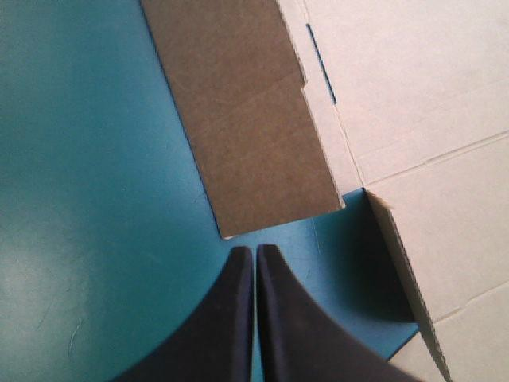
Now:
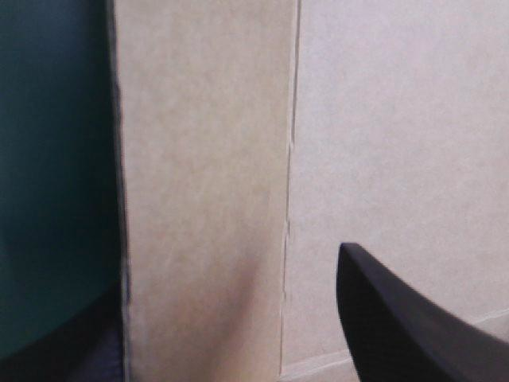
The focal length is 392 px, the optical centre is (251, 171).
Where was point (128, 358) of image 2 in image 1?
on the gripper
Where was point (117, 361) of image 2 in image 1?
on the gripper
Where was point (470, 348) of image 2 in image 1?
on the gripper
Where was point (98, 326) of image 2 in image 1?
on the gripper
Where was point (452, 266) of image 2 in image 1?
out of view
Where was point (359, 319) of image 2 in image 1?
on the gripper
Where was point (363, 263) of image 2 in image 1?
on the gripper
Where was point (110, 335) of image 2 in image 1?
on the gripper
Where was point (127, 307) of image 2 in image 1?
on the gripper
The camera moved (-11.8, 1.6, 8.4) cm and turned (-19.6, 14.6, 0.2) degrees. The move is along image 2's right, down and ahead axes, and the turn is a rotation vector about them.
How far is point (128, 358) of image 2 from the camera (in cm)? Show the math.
Same point in image 1: it moves with the camera, so can't triangulate
Estimated depth ≈ 8.2 cm
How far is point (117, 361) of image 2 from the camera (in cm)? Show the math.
Same point in image 1: it moves with the camera, so can't triangulate
Estimated depth ≈ 7.5 cm
